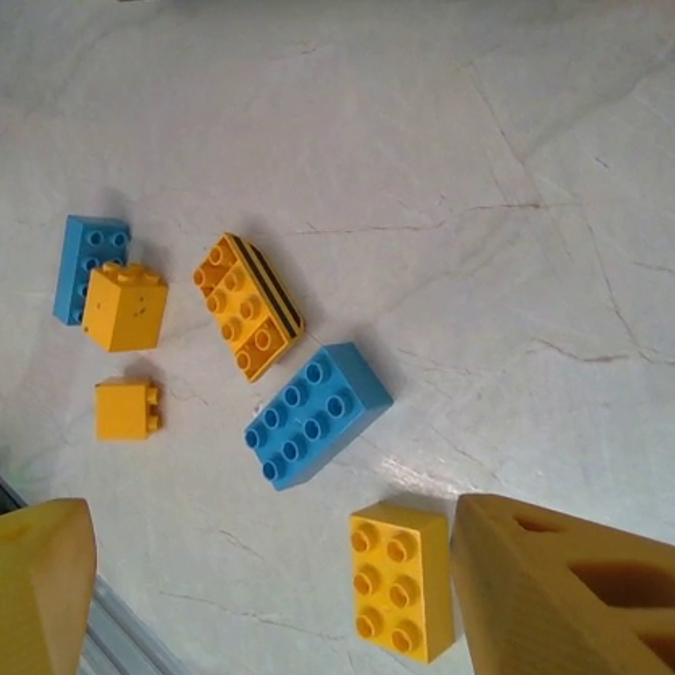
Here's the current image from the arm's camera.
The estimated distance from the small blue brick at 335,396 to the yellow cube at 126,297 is 0.14 m.
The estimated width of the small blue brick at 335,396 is 0.03 m.
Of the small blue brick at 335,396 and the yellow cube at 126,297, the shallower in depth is the small blue brick.
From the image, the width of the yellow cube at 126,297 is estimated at 0.04 m.
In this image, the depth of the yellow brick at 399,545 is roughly 0.23 m.
